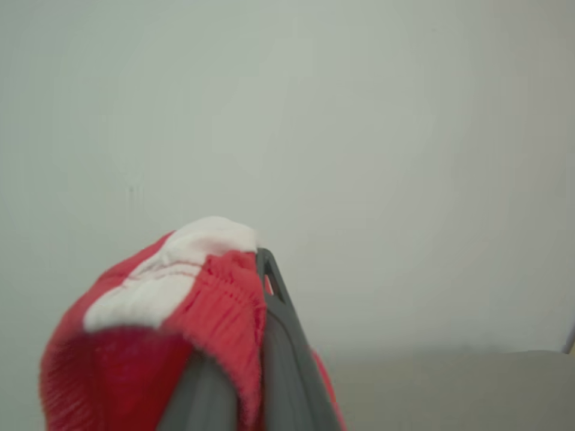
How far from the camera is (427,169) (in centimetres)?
59.0

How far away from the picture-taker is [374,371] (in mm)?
661

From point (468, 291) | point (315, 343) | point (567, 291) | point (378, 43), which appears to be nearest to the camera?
point (378, 43)

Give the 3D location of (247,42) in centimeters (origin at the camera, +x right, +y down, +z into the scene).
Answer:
(-6.2, -26.2, 45.3)

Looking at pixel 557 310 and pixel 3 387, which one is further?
pixel 557 310

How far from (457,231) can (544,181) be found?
0.810ft

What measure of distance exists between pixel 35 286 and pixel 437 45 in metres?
0.791

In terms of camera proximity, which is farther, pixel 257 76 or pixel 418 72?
pixel 418 72

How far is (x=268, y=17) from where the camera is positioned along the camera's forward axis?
0.457 meters

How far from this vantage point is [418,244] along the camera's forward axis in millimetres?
621

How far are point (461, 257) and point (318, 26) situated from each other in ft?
1.779

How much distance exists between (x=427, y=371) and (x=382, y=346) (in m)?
0.169

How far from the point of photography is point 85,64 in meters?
0.393

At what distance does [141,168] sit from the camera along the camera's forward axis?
1.440 ft

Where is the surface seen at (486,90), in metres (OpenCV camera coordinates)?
(0.373, -0.236, 0.590)

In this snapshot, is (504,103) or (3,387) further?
(504,103)

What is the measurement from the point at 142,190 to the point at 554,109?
2.727 feet

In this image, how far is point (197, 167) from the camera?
1.526 ft

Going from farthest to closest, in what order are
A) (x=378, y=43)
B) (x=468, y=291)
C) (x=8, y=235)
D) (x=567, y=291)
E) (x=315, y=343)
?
1. (x=567, y=291)
2. (x=468, y=291)
3. (x=315, y=343)
4. (x=378, y=43)
5. (x=8, y=235)

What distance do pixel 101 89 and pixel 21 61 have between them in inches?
4.26

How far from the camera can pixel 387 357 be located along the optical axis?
665 mm

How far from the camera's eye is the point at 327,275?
1.883 feet

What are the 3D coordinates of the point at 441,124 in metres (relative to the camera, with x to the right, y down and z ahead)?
(0.283, -0.169, 0.578)
